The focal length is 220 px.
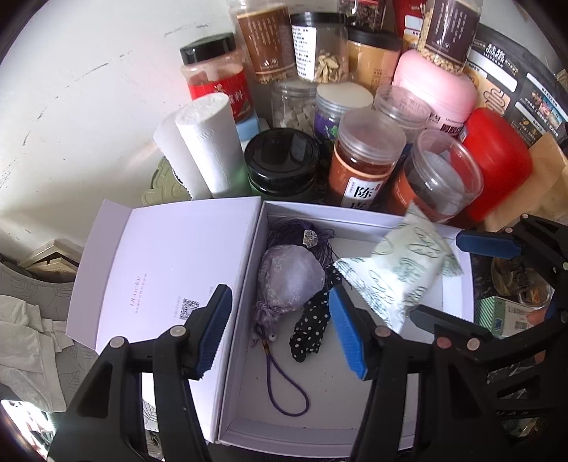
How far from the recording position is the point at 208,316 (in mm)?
84

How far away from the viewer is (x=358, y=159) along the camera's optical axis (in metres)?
0.18

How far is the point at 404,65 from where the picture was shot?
0.606 feet

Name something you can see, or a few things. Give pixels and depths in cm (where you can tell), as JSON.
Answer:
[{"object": "lilac satin pouch", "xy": [288, 281], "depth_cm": 20.5}, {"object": "purple cord", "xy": [284, 387]}, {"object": "paper roll", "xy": [208, 142], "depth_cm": 18.8}, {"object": "black polka-dot cloth", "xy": [312, 326], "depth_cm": 20.4}, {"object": "white box", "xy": [319, 212], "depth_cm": 23.0}, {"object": "red container", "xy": [496, 162]}]

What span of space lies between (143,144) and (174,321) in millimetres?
310

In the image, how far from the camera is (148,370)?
0.195 ft

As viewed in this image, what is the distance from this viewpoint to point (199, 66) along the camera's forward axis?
18.4 centimetres

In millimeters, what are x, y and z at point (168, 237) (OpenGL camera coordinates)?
(-136, -9, -243)

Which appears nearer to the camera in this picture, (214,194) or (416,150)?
(416,150)

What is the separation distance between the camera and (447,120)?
18.7cm

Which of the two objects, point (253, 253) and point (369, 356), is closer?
point (369, 356)

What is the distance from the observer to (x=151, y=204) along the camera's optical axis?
31.0cm

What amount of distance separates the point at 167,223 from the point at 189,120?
141mm

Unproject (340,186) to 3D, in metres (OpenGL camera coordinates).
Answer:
(0.065, 0.047, -0.226)

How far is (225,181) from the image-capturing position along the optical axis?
24.5cm

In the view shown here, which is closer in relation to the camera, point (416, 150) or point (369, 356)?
point (369, 356)

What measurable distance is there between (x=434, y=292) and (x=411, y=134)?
0.20m

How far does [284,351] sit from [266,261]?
0.339 ft
